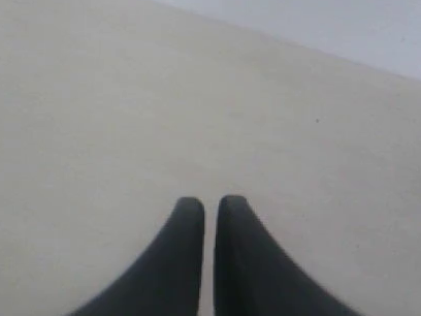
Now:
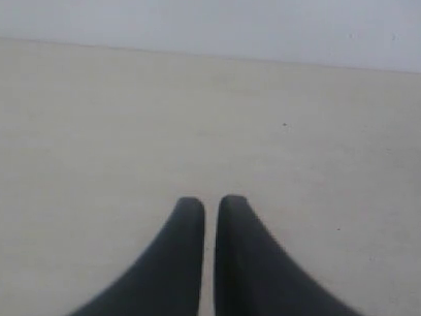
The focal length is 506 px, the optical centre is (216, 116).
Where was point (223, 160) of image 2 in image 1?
[249, 145]
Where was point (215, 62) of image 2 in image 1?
[255, 40]
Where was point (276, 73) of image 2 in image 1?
[315, 64]
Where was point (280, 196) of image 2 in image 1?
[302, 195]
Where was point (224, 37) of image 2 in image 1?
[269, 16]
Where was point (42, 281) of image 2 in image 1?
[50, 235]
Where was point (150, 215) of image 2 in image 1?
[167, 188]
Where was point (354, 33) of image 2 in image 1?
[405, 38]
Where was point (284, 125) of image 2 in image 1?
[316, 121]
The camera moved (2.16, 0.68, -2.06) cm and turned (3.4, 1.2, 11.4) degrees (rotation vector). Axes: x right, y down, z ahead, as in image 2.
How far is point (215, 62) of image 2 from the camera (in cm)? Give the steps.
Same point in image 1: (255, 40)
Lens distortion: small
With the camera's turn undone = (255, 40) rotated by (-3.4, -1.2, -11.4) degrees = (231, 65)
Shift in x = 231 - 215 = 16 px
Pixels from centre = 231 - 216 = 15 px
Depth = (focal length · move right - pixels from centre · move ahead) / shift = (506 · 2.16 - 15 · (-2.06)) / 16 = (1092.96 - (-30.9)) / 16 = 1123.86 / 16 = 70.2 cm
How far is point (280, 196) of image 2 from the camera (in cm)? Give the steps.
Same point in image 1: (302, 195)
Lens distortion: small
With the camera's turn undone = (302, 195) rotated by (-3.4, -1.2, -11.4) degrees = (309, 208)
Shift in x = 309 - 280 = 29 px
Pixels from centre = 309 - 216 = 93 px
Depth = (focal length · move right - pixels from centre · move ahead) / shift = (506 · 2.16 - 93 · (-2.06)) / 29 = (1092.96 - (-191.58)) / 29 = 1284.54 / 29 = 44.3 cm
